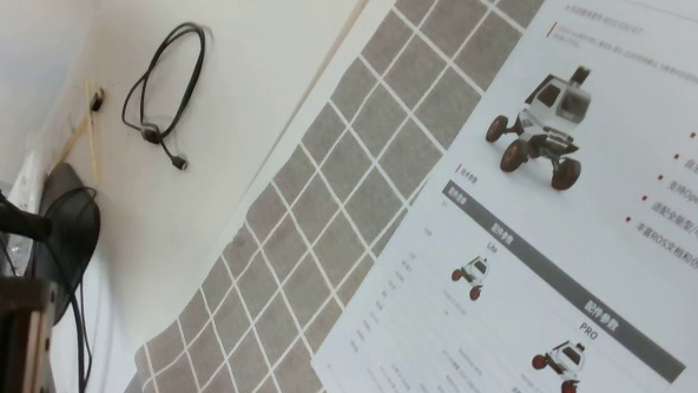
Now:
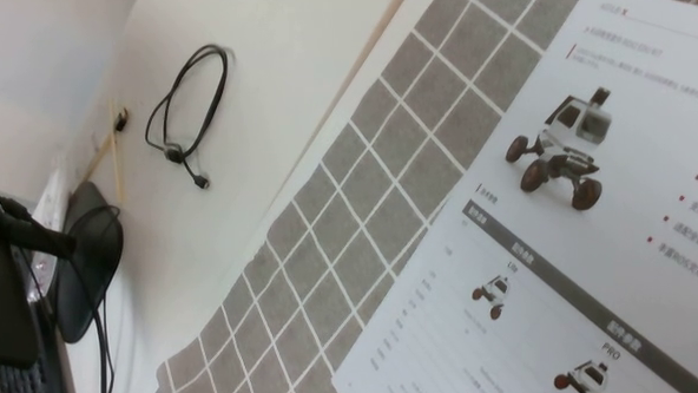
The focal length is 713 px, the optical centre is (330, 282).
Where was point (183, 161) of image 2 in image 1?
[160, 141]
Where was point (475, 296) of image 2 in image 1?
[455, 277]
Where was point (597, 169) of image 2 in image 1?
[576, 148]
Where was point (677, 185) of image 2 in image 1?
[655, 165]
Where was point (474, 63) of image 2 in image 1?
[454, 41]
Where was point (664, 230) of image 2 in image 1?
[642, 210]
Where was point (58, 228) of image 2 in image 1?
[34, 210]
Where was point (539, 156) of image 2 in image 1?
[519, 136]
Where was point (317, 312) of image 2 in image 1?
[297, 294]
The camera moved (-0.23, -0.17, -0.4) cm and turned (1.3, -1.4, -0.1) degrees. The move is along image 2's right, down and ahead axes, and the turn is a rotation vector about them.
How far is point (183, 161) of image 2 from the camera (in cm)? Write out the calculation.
Same point in image 1: (160, 141)
Lens distortion: small
Without the rotation = (160, 141) rotated by (-1.3, 1.4, 0.1) degrees = (179, 158)
Disparity in x = 179 - 183 = -4 px, too small to triangulate
Depth by eye ≈ 73.8 cm
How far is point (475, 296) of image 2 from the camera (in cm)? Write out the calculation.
Same point in image 1: (455, 277)
Lens distortion: small
Without the rotation = (455, 277) rotated by (-1.3, 1.4, 0.1) degrees = (473, 293)
Disparity in y = 293 - 296 = -3 px, too small to triangulate
Depth by eye ≈ 40.6 cm
